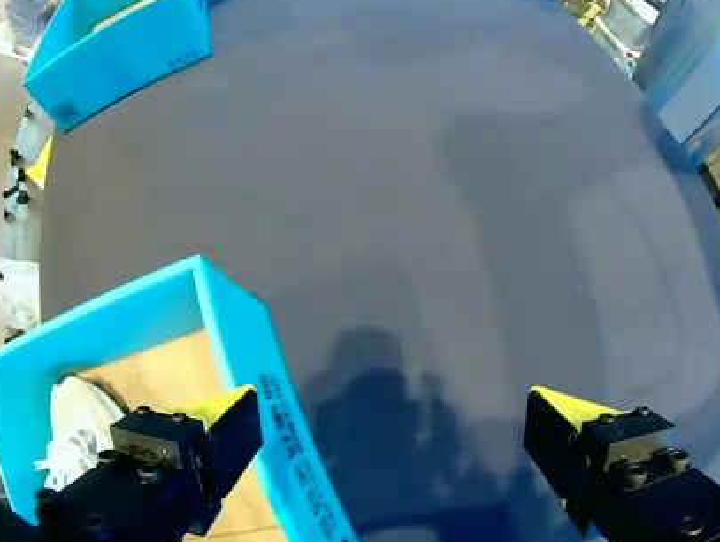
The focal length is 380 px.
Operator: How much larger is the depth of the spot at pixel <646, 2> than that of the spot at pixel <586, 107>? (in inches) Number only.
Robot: 22.8
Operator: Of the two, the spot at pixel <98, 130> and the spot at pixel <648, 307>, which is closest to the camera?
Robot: spot at pixel <648, 307>
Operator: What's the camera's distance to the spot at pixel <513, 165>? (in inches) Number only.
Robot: 15.8
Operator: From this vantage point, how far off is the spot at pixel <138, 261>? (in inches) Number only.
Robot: 15.3
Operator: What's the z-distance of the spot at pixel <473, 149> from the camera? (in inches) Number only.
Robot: 16.1
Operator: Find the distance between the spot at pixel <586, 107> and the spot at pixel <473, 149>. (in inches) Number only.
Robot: 8.3
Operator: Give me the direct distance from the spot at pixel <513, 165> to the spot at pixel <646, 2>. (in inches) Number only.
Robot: 67.3
